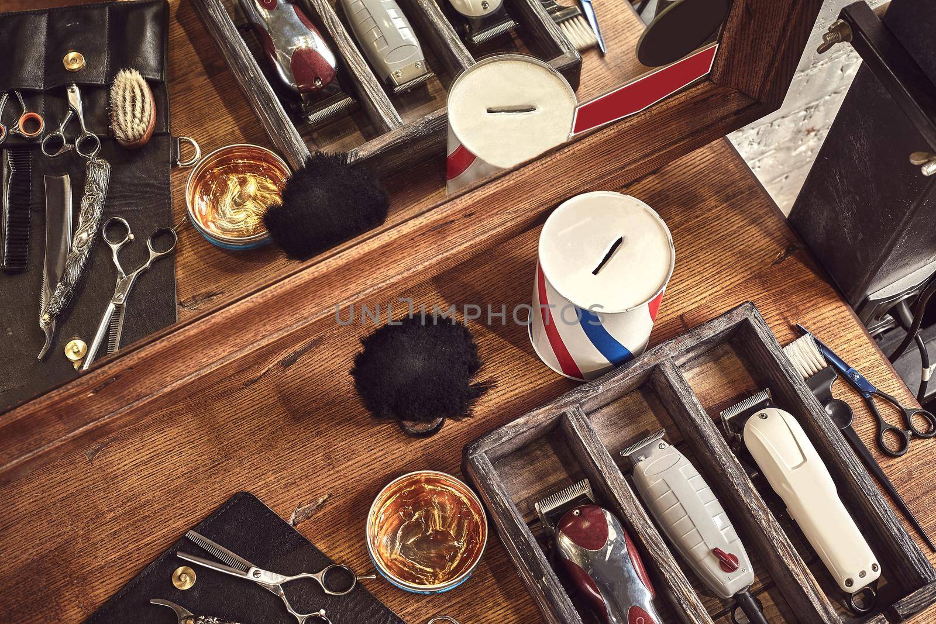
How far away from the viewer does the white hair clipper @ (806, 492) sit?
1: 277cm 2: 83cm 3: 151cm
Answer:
2
